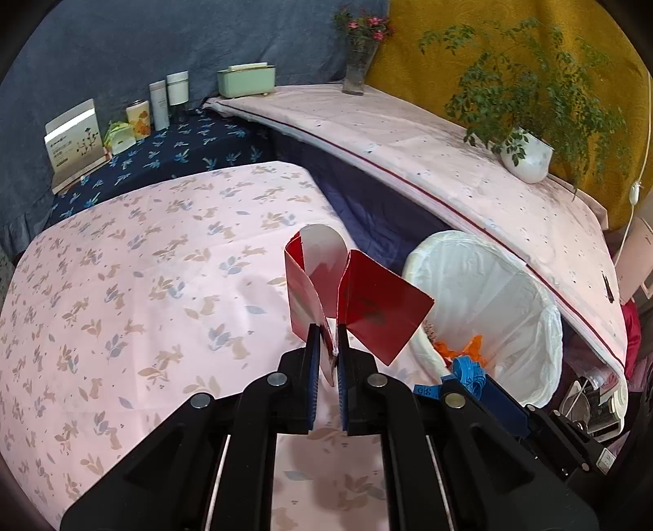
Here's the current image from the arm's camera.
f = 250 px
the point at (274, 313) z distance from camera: 23.3 cm.
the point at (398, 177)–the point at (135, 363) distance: 44.5 cm.
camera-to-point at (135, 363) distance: 17.3 cm.
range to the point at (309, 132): 48.2 cm.
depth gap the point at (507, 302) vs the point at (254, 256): 4.8 cm.
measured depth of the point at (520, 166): 48.9 cm.
